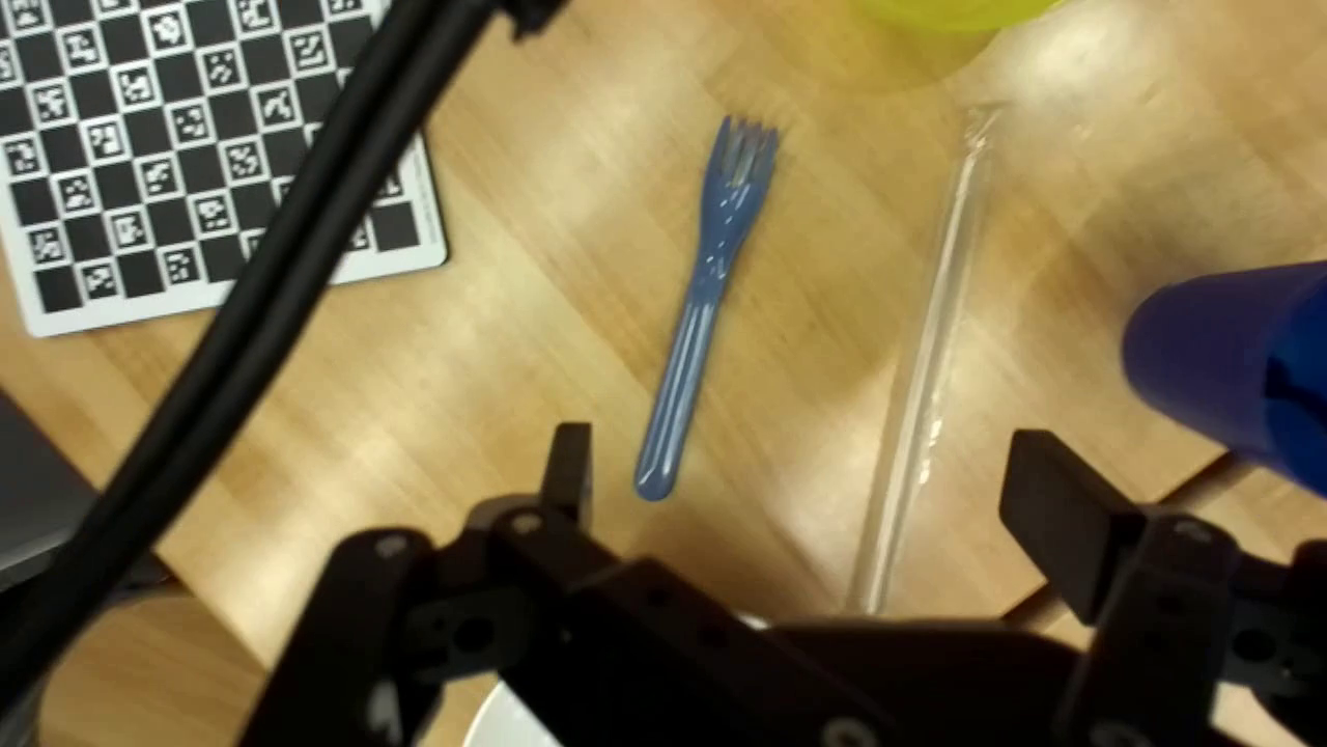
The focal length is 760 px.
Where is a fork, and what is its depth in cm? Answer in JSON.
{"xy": [739, 172], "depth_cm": 32.9}
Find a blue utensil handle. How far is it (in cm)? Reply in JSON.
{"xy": [679, 390], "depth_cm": 33.8}
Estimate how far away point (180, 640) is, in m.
0.717
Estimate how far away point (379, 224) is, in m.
0.346
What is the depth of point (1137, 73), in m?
0.321
